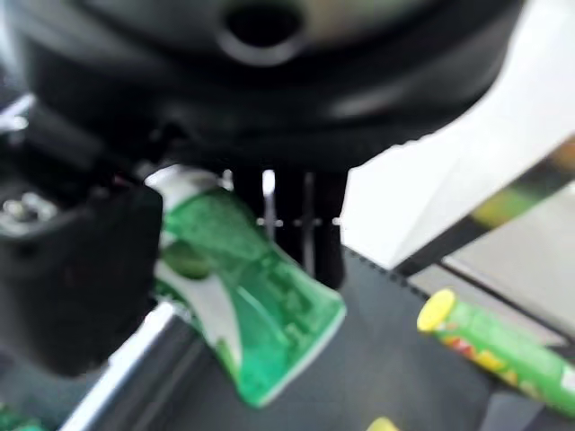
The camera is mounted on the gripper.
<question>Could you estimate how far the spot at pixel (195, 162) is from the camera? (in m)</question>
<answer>roughly 0.079 meters</answer>
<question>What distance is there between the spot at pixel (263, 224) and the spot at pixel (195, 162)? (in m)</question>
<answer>roughly 0.048 meters</answer>
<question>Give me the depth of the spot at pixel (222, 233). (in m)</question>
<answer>roughly 0.081 meters</answer>
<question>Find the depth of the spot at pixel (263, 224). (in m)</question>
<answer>roughly 0.120 meters</answer>
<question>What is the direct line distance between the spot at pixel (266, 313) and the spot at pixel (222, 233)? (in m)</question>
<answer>roughly 0.027 meters</answer>
